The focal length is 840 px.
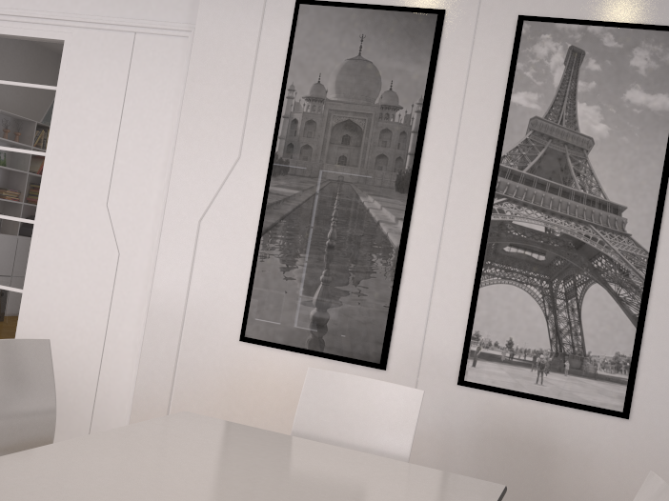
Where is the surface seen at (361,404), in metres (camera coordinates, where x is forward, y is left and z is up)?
(3.25, -0.11, -0.59)

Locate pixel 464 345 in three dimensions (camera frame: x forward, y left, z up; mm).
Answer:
(3978, -617, -449)

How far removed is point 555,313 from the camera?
12.6ft

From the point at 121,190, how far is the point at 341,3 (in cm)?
162

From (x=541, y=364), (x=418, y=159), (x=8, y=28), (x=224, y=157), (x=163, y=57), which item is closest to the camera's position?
(x=541, y=364)

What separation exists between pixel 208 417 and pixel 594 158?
2.08 metres

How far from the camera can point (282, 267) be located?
428 centimetres

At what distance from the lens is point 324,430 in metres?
3.24

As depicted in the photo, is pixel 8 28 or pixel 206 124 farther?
pixel 8 28

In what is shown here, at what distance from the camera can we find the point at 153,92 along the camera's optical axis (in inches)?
188

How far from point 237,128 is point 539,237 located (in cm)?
165

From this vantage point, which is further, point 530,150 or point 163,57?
point 163,57

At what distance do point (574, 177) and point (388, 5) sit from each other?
127cm

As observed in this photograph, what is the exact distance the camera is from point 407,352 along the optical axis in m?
4.07

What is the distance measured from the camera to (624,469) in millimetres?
3726

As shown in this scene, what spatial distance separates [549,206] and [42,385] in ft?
7.59

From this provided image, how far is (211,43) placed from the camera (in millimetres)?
4508

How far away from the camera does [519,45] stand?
398 cm

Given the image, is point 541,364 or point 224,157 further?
point 224,157

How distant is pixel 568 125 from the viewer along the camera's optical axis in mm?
3881

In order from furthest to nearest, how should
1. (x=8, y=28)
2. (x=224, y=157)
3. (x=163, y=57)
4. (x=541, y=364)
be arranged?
(x=8, y=28)
(x=163, y=57)
(x=224, y=157)
(x=541, y=364)

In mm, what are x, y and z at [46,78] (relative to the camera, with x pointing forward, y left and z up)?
(5068, 1700, 1015)

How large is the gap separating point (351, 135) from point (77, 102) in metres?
1.74
